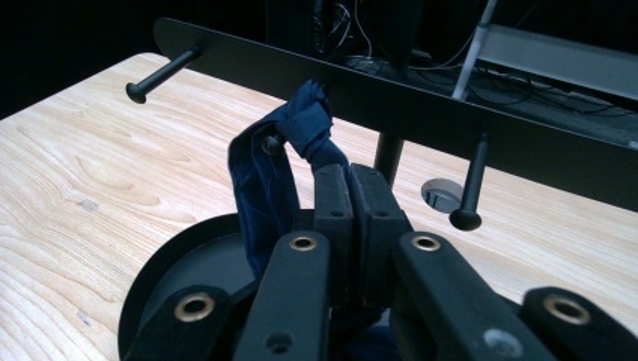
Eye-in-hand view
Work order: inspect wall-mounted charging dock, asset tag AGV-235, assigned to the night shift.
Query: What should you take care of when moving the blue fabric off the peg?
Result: Lift it clear before pulling away
Query: At what distance from the camera does point (351, 103) appear? No need to be exact.
Result: 14 cm
Query: Tell me if point (65, 152) is beyond 20 cm from the camera. Return a boolean.
Result: true
Query: 25 cm — is the black rack at (420, 119) closer than that to the camera? Return a boolean.
Result: true
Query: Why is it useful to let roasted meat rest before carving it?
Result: Resting lets the juices settle back through the meat, so less is lost when it is cut.
Query: checking depth order, point (103, 301) or point (289, 256) nearer the camera?
Result: point (289, 256)
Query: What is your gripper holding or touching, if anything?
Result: Dark blue fabric
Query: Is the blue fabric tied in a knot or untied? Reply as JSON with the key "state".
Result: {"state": "tied in a knot"}
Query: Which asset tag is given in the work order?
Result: AGV-235
